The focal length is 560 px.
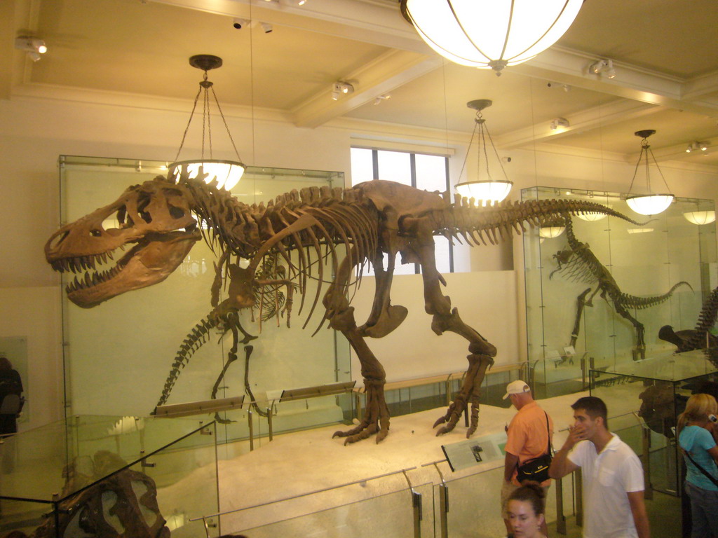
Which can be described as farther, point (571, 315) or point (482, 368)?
point (571, 315)

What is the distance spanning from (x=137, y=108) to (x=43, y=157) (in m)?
1.09

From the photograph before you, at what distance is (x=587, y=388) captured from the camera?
6426 millimetres

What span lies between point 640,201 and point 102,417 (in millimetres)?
7632

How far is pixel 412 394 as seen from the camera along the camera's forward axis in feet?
23.3

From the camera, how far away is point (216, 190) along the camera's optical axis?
12.4 ft

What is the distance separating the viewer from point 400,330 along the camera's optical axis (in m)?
7.61

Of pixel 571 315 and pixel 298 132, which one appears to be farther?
pixel 571 315

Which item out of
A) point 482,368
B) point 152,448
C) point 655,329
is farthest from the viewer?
point 655,329

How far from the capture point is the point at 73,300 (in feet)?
9.69

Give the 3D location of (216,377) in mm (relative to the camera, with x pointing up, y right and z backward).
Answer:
(-1114, -1468, -5770)

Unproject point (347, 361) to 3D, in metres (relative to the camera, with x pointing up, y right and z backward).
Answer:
(-1.08, -0.14, -6.57)

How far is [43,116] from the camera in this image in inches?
219

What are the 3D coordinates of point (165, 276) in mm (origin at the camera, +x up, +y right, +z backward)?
(-44, -1152, -3346)

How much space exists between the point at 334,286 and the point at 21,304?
3049 mm

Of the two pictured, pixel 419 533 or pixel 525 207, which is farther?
pixel 525 207

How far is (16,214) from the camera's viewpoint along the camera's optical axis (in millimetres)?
5398

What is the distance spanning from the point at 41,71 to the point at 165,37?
1.40m

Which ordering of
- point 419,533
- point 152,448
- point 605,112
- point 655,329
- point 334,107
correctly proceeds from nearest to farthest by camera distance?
point 152,448, point 419,533, point 334,107, point 605,112, point 655,329

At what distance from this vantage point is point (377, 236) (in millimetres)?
4645

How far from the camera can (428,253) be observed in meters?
4.82

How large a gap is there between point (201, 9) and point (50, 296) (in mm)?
3070

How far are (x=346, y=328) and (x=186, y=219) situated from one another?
1591 millimetres
